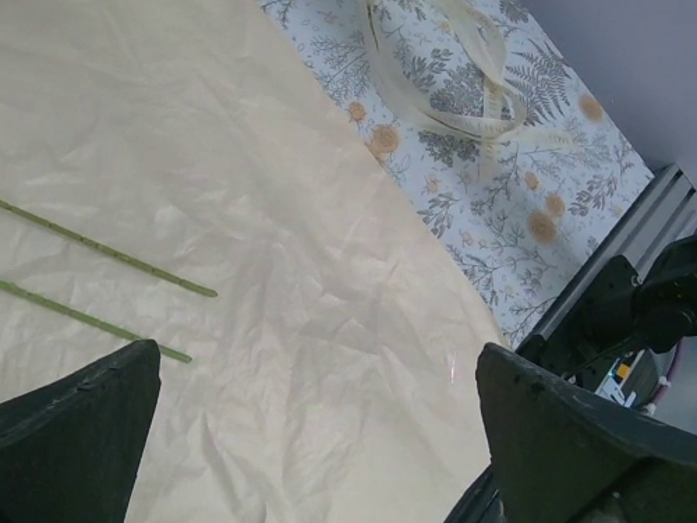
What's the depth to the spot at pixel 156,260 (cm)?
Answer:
Approximately 40.6 cm.
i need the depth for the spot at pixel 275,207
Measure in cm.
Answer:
It's 46.5 cm away.
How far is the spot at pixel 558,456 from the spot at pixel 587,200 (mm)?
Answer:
About 622 mm, straight-line.
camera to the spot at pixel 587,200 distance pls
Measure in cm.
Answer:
Around 65.9 cm.
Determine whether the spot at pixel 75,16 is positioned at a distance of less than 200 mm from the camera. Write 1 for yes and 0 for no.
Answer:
0
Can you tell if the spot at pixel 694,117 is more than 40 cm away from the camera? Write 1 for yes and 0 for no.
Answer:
1
